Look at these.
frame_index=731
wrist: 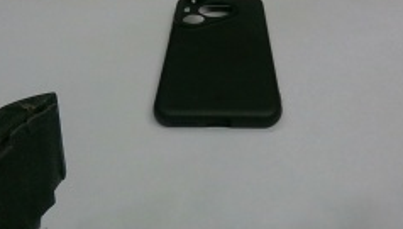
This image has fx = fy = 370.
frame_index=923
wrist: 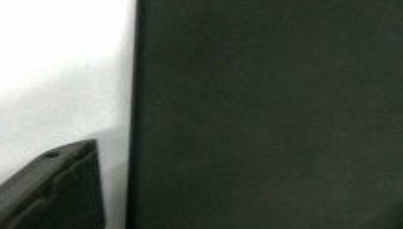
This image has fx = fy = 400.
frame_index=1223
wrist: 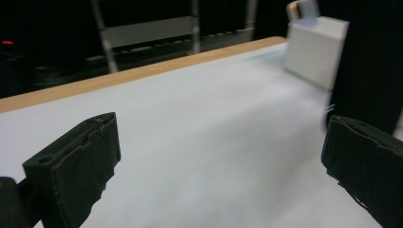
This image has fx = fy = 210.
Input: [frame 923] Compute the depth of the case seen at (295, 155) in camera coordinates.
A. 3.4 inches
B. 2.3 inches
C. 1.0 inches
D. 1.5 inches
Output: A
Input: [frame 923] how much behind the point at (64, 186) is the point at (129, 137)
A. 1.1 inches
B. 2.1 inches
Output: A
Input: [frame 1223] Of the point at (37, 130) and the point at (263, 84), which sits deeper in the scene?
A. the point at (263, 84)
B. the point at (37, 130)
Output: A
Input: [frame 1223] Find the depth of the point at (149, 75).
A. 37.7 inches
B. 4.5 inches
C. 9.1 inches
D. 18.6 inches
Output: D
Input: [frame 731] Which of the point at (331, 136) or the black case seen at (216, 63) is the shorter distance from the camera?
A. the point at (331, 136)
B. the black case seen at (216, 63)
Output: A
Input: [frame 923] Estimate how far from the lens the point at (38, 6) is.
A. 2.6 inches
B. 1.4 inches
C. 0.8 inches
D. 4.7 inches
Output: D
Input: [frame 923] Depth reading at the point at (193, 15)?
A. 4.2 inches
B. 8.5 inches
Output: A
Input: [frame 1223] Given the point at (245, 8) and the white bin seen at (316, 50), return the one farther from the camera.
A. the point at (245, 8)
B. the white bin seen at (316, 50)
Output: A
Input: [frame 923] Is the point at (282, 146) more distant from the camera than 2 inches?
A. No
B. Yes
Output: B
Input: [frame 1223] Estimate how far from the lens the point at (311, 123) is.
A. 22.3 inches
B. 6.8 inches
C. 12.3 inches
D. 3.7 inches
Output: C
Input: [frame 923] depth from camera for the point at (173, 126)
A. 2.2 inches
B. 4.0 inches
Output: B
